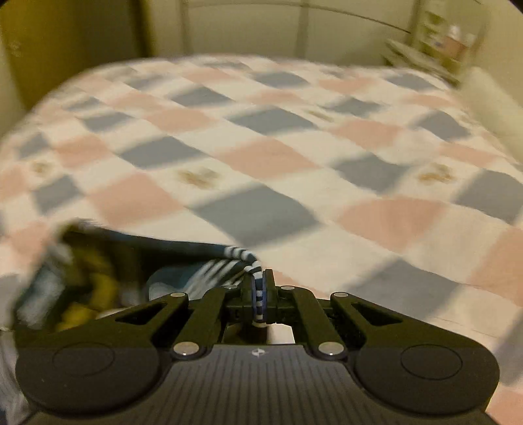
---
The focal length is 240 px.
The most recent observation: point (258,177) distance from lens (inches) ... 12.7
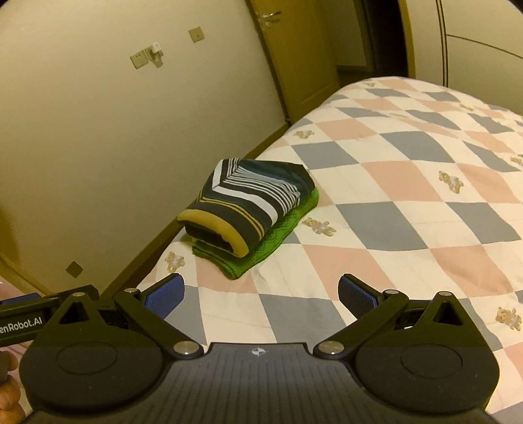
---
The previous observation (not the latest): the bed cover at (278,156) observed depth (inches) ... 13.6
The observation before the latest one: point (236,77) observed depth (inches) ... 17.5
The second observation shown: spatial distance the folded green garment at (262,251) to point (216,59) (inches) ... 54.9
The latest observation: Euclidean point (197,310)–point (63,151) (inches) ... 44.1
